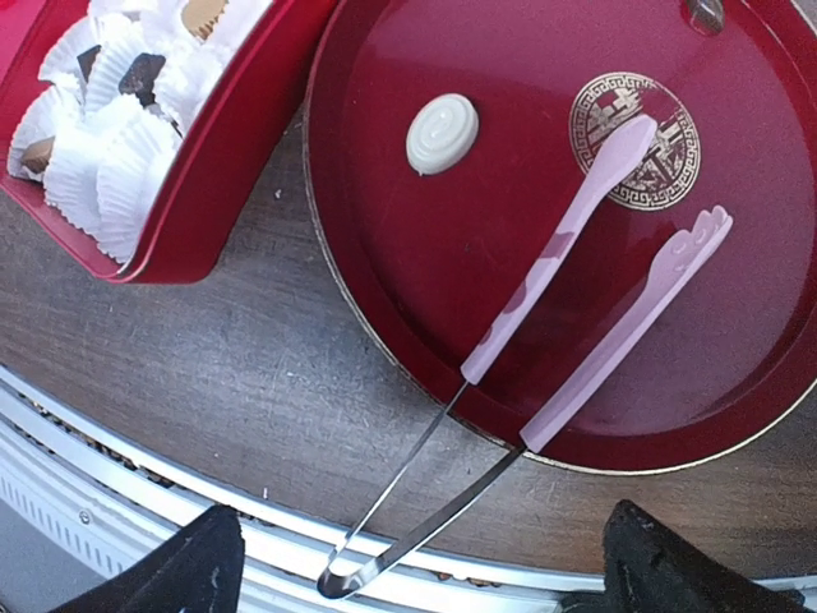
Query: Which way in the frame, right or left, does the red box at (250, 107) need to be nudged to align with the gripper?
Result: right
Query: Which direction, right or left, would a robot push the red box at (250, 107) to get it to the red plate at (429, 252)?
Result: right
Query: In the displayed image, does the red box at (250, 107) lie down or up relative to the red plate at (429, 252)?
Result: up
